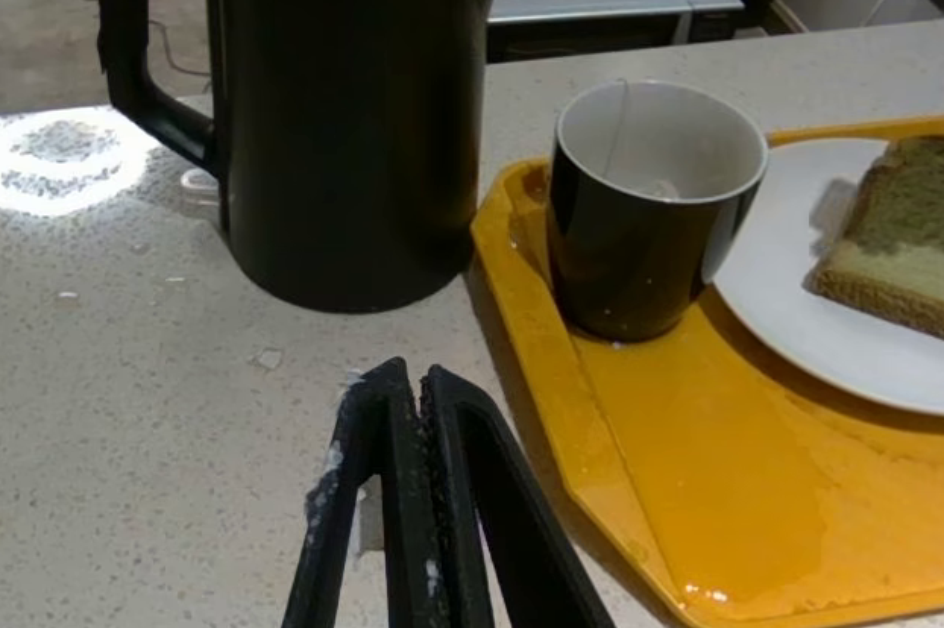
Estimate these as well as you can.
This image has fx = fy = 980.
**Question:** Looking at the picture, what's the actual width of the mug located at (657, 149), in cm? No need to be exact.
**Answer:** 8 cm.

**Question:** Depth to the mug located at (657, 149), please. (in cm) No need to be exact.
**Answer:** 47 cm.

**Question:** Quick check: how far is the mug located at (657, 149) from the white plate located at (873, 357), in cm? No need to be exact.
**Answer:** 14 cm.

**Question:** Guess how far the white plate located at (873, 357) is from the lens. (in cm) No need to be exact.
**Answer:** 46 cm.

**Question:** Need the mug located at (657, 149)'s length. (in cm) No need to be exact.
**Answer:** 12 cm.

